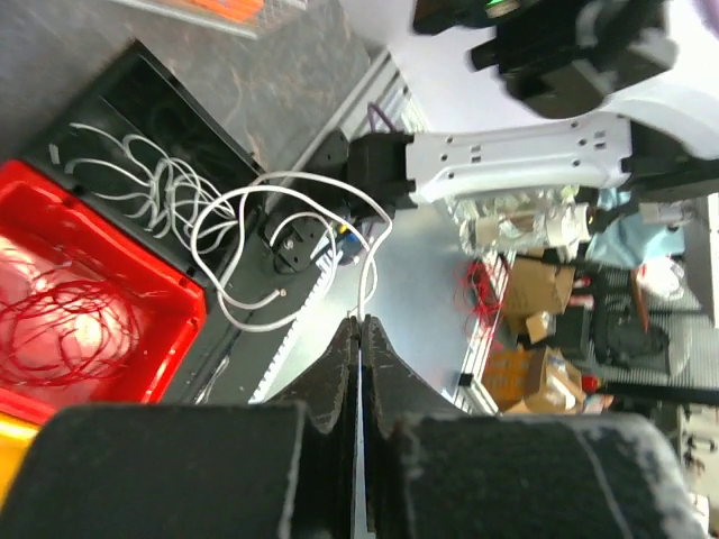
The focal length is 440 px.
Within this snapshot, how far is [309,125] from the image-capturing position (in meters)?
0.545

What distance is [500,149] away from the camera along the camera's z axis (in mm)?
401

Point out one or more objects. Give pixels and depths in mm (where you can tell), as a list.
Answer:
- thin white cable [225,213]
- black tray [158,79]: 318 mm
- red cable [67,326]

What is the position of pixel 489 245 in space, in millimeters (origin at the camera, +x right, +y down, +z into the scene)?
(242, -50, 867)

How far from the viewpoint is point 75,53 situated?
342 mm

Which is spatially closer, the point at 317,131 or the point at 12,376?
the point at 12,376

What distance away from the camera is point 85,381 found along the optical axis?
1.087 feet

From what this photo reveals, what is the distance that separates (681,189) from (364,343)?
36.1 centimetres

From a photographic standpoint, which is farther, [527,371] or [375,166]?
[527,371]

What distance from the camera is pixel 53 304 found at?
31.7 cm

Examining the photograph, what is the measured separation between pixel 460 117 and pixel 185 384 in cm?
59.4

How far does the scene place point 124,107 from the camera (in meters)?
0.355

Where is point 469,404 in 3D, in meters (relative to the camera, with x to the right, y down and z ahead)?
(0.192, 0.252, 0.824)

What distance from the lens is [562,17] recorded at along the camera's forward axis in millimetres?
162

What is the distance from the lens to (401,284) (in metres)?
0.681

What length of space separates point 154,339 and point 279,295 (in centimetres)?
15.3

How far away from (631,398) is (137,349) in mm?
4590

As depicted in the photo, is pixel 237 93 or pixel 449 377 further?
pixel 449 377
